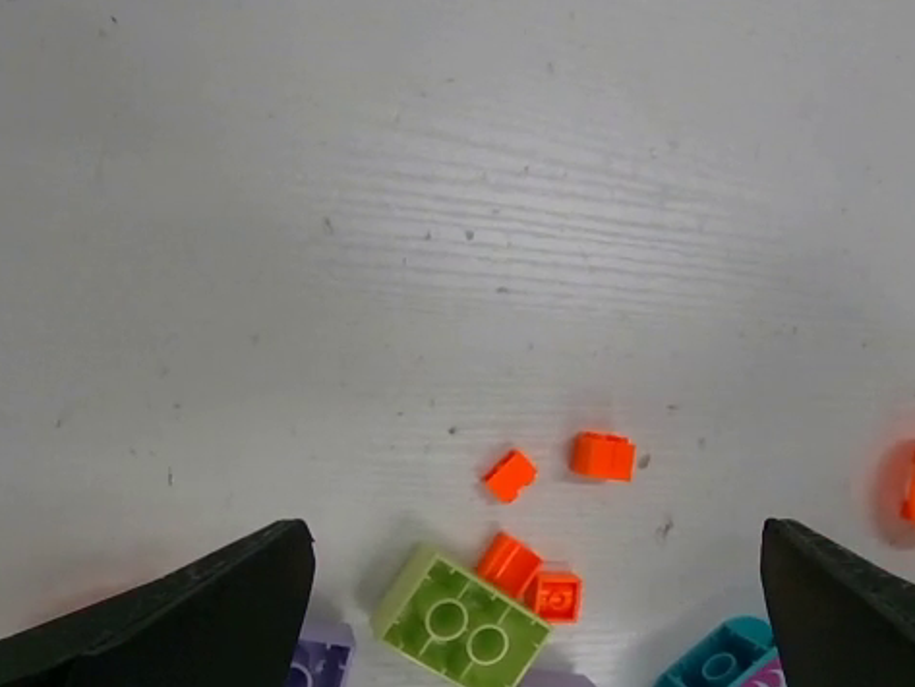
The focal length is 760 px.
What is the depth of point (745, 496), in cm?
29.1
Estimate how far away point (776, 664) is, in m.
0.27
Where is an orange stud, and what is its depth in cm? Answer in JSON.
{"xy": [513, 471], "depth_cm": 25.0}
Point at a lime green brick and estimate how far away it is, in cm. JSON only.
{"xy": [442, 616], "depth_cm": 23.7}
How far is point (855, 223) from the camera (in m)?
0.29
